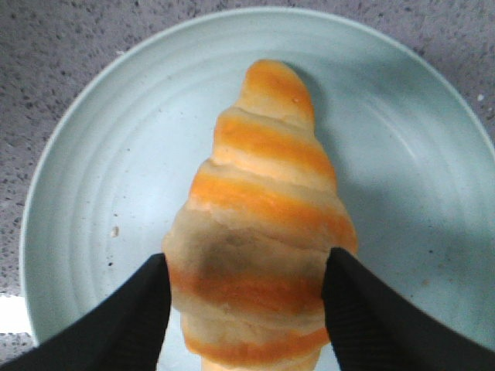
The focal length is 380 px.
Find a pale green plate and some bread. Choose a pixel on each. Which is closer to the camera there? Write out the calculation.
Pale green plate: pixel (93, 194), depth ≈ 17.3 cm
Bread: pixel (263, 224), depth ≈ 12.7 cm
Depths: 12.7 < 17.3
Closer to the camera: bread
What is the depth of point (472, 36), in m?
0.196
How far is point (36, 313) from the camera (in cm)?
15.6
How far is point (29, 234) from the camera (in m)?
0.157
